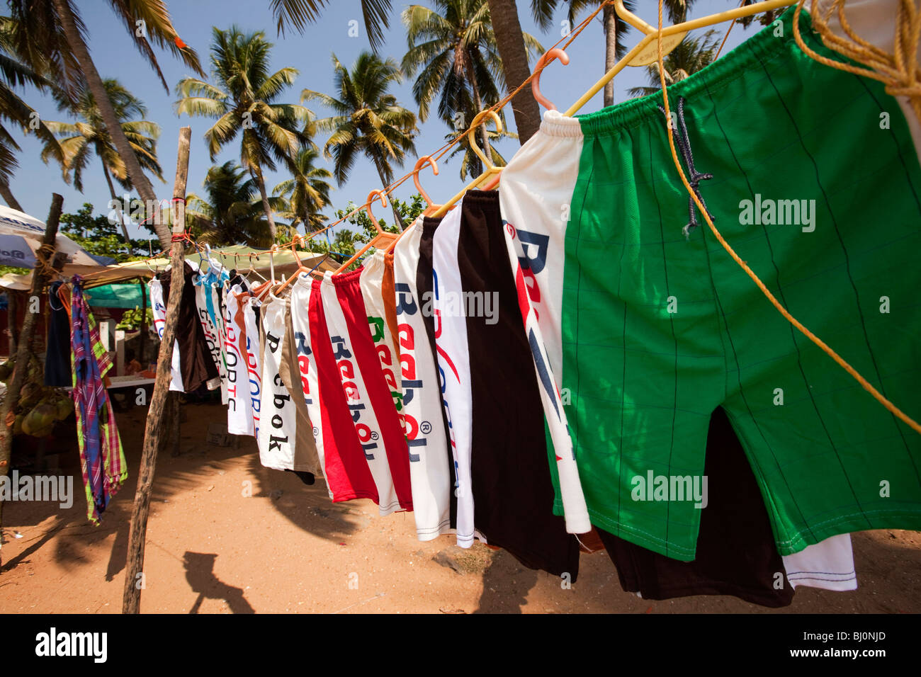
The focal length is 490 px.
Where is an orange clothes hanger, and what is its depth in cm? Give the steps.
Position in the image: (536, 93)
Edge pixels: (490, 189), (558, 47)
Apparent size = √((558 - 490)² + (189 - 47)²) = 157 px
Physical size ≈ 21.2 cm
Depth = focal length × physical size / apparent size = 490 × 21.2 / 157 = 66.2 cm
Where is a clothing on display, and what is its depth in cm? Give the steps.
Position in the image: (421, 395)
Edge pixels: (407, 229), (435, 536)
Apparent size = √((435 - 407)² + (536 - 229)²) = 308 px
Physical size ≈ 50.3 cm
Depth = focal length × physical size / apparent size = 490 × 50.3 / 308 = 80.0 cm
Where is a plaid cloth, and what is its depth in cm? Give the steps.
Position in the image: (94, 410)
Edge pixels: (77, 275), (98, 522)
Apparent size = √((98 - 77)² + (522 - 275)²) = 248 px
Physical size ≈ 88.6 cm
Depth = focal length × physical size / apparent size = 490 × 88.6 / 248 = 175.1 cm
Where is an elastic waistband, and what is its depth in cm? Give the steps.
Position in the image: (706, 76)
Edge pixels: (582, 131), (811, 26)
Apparent size = √((811 - 582)² + (131 - 26)²) = 252 px
Physical size ≈ 26.4 cm
Depth = focal length × physical size / apparent size = 490 × 26.4 / 252 = 51.3 cm
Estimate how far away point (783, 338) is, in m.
0.517
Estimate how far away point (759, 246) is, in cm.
51.0
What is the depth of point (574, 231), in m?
0.608
